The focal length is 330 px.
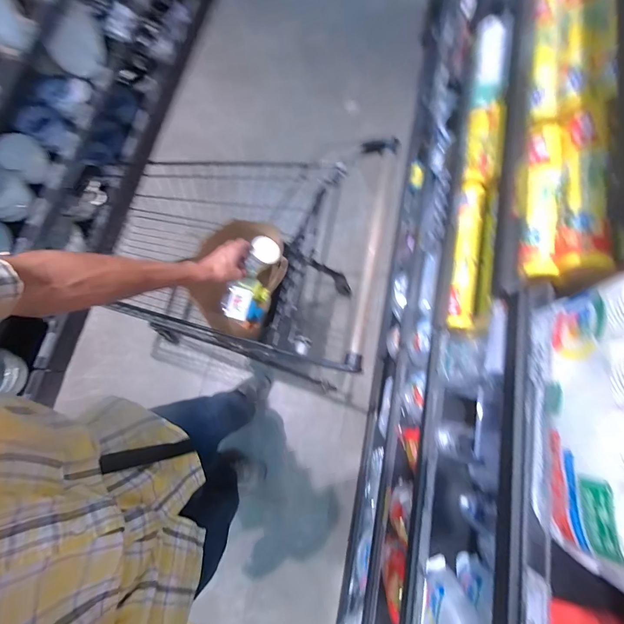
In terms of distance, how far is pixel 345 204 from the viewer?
4.913 feet

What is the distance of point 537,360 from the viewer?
405 mm

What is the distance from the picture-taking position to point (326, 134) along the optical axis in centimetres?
194.7

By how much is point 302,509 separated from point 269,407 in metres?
0.394

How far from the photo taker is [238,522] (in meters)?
1.196

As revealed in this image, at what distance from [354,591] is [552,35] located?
1.446 metres

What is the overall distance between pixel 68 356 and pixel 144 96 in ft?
3.964

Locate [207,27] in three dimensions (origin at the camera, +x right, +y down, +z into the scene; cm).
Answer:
(-60.3, -165.0, 189.8)

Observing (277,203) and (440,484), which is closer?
(440,484)

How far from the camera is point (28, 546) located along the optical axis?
9.57 inches

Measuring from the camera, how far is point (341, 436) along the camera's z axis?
4.327 feet

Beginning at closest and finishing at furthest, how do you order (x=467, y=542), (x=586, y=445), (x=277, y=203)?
(x=586, y=445) → (x=467, y=542) → (x=277, y=203)

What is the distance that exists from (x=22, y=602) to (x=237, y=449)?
1086mm

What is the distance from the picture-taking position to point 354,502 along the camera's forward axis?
1.167 metres

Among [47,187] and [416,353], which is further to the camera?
[47,187]

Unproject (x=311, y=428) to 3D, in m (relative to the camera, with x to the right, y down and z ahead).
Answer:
(-0.003, 0.479, 1.344)

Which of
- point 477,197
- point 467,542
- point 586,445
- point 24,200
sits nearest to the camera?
point 586,445

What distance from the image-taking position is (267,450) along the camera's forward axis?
1271mm

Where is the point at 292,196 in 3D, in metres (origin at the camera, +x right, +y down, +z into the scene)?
(-0.052, -0.309, 0.875)

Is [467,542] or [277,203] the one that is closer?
[467,542]

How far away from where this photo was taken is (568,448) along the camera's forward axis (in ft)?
1.118

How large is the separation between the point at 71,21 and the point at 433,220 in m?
1.356

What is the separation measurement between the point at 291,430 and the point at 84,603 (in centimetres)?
108.6
